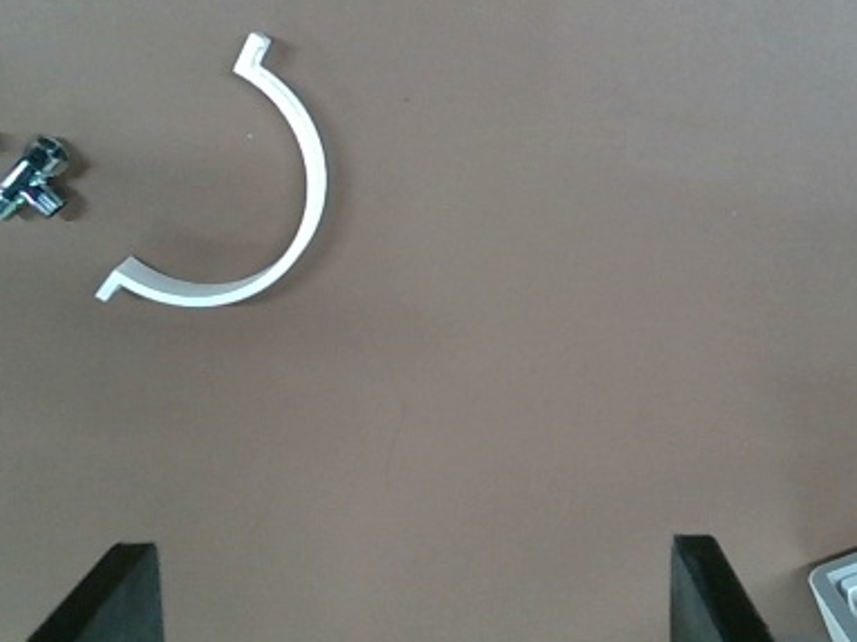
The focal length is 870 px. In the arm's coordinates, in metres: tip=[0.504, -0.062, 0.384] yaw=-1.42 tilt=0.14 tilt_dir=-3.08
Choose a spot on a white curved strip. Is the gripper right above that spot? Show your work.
White curved strip: pixel (133, 276)
Where the gripper would land: (465, 186)
Offset right in the picture ~ -0.211 m
Offset up in the picture ~ -0.051 m
Picture right, in the arm's axes = (cos(yaw), sin(yaw)) = (cos(-1.42), sin(-1.42)) = (0.150, -0.989)
Picture up, in the arm's axes = (-sin(yaw), cos(yaw)) = (0.989, 0.150)
Move = offset right * picture right + offset up * picture up = -0.211 * (0.150, -0.989) + (-0.051) * (0.989, 0.150) = (-0.082, 0.201) m
Target = tip + move = (0.504, -0.062) + (-0.082, 0.201) = (0.422, 0.139) m
Distance to move = sqrt((-0.082)**2 + 0.201**2) = 0.217 m
Lined up (within 0.02 m)? 0.217 >= 0.02, so no
